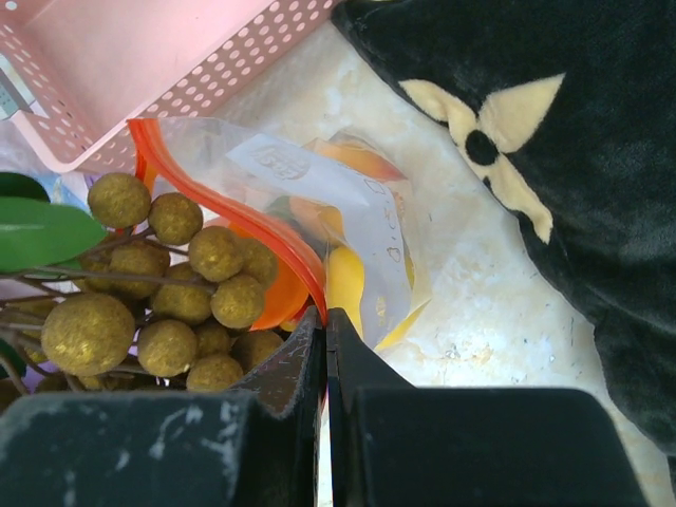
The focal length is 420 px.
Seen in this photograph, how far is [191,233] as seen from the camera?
16.5cm

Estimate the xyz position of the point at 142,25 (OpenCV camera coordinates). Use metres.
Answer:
(-0.185, -0.218, 0.387)

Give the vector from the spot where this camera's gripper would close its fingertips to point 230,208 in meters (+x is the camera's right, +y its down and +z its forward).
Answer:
(-0.032, -0.036, -0.011)

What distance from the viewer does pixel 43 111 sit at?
336 millimetres

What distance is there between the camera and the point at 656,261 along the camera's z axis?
238 mm

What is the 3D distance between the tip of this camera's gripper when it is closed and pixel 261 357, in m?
0.043

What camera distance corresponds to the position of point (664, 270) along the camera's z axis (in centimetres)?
23.3

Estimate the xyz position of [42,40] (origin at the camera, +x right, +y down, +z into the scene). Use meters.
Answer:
(-0.286, -0.210, 0.397)

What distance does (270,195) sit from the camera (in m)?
0.162

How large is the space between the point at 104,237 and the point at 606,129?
0.804 ft

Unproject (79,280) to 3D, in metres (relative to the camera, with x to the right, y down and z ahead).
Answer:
(-0.090, 0.008, 0.143)

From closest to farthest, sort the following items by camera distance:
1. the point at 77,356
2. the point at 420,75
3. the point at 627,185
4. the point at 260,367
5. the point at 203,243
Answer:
the point at 260,367 → the point at 77,356 → the point at 203,243 → the point at 627,185 → the point at 420,75

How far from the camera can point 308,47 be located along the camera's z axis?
37.2 cm

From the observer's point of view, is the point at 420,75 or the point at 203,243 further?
the point at 420,75

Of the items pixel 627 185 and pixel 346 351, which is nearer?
pixel 346 351

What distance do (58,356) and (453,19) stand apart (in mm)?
270

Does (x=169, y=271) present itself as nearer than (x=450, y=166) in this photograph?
Yes

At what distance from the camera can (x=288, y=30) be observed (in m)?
0.341

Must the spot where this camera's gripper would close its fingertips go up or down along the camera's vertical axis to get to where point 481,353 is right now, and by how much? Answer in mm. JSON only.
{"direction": "down", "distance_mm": 63}

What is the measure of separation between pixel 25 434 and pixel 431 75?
319 mm

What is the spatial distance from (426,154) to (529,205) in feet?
0.330

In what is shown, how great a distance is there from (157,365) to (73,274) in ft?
0.140

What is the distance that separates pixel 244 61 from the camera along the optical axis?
0.341 m

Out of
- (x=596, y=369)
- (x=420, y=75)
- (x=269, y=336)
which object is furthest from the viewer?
(x=596, y=369)

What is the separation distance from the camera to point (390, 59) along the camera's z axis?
316mm

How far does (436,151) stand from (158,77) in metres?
0.266

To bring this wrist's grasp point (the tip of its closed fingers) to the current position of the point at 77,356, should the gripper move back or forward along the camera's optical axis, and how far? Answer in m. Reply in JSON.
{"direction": "back", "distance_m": 0.020}
